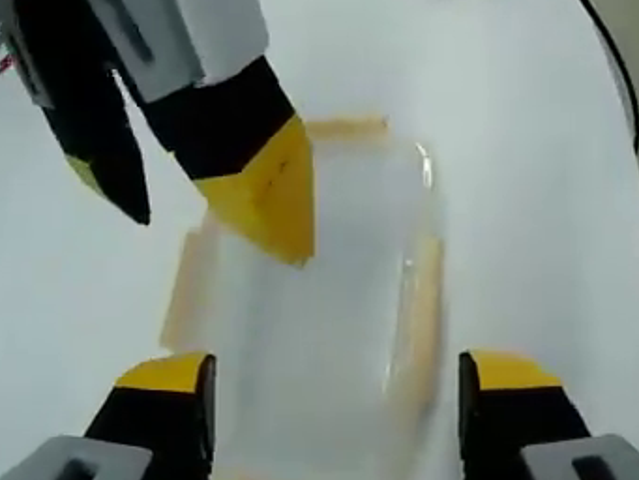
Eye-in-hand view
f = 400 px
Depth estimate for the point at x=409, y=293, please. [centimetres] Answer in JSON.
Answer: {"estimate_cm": 22.0}
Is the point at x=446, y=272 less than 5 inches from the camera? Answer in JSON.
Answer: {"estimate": false}
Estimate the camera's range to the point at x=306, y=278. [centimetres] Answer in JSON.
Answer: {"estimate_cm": 24.3}
